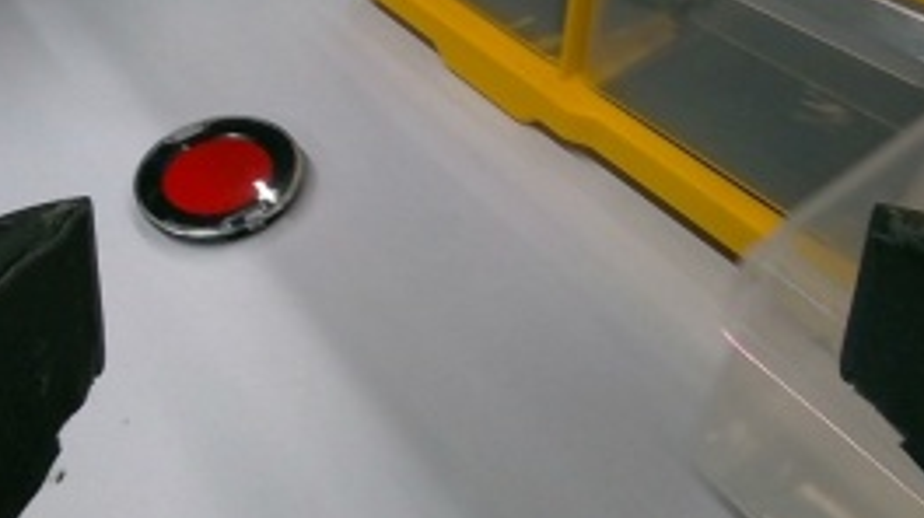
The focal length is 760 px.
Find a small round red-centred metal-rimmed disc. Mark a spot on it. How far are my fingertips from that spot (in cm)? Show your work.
Where the fingertips would meet: pixel (454, 208), depth ≈ 11.2 cm
Small round red-centred metal-rimmed disc: pixel (218, 183), depth ≈ 27.9 cm
Forward = object depth − fingertip depth = 27.9 − 11.2 = 16.7 cm
Right of the fingertips ≈ -7.3 cm
Down from the fingertips ≈ 0.1 cm
Straight-line distance = √(forward² + right² + down²) = √(16.7² + (-7.3)² + 0.1²) = 18.2 cm
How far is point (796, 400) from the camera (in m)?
0.143
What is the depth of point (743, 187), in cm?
24.4
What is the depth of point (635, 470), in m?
0.203
